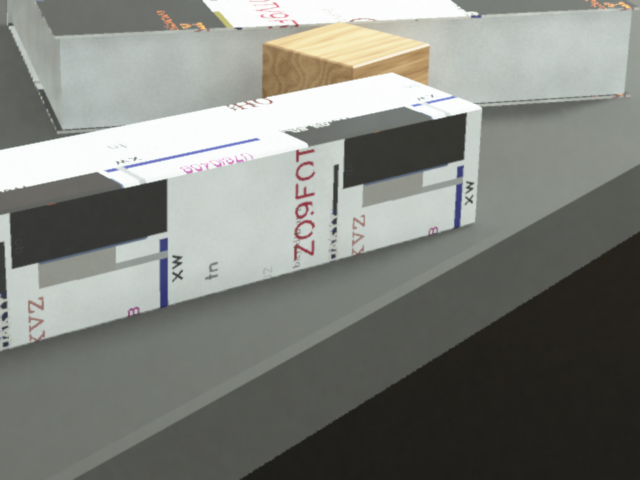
<question>Estimate how far from the lens pixel (294, 168) is. Use centimetres. A rough figure will do.</question>
<answer>48</answer>
<question>What's the spatial distance between pixel (539, 37) and pixel (294, 168)? Use centimetres. A rough figure will do.</question>
<answer>19</answer>
<question>Pixel (252, 330) or pixel (539, 37): which one is nearer the camera?</question>
<answer>pixel (252, 330)</answer>
